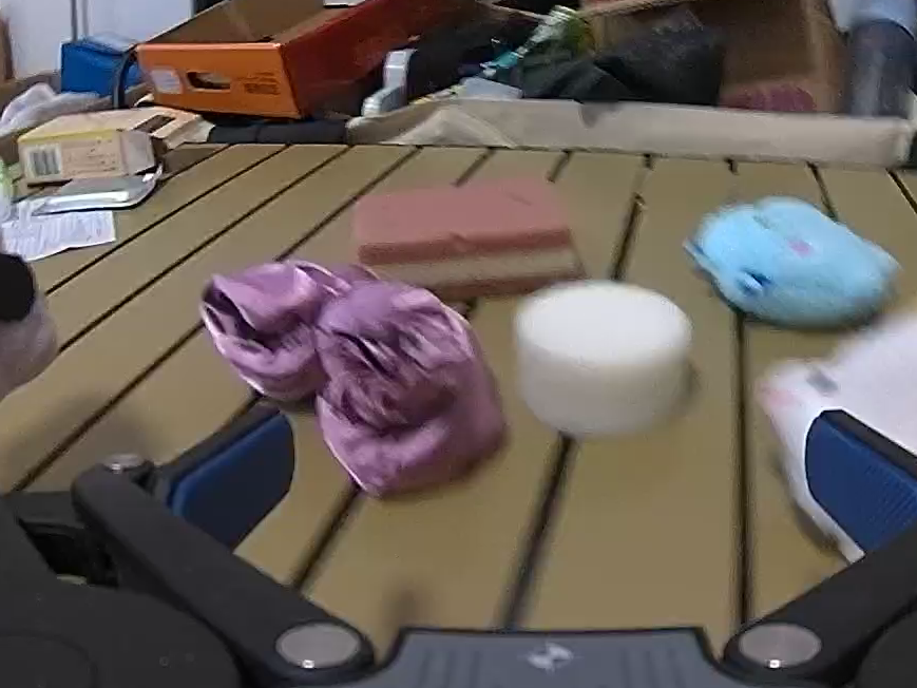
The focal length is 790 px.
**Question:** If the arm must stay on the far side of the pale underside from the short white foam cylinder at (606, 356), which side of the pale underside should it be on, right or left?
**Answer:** left

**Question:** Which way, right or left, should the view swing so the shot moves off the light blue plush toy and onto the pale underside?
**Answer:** left

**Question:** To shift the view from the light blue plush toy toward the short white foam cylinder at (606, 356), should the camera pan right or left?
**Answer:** left

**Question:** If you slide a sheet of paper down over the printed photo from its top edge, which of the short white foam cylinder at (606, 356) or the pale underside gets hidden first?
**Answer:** the pale underside

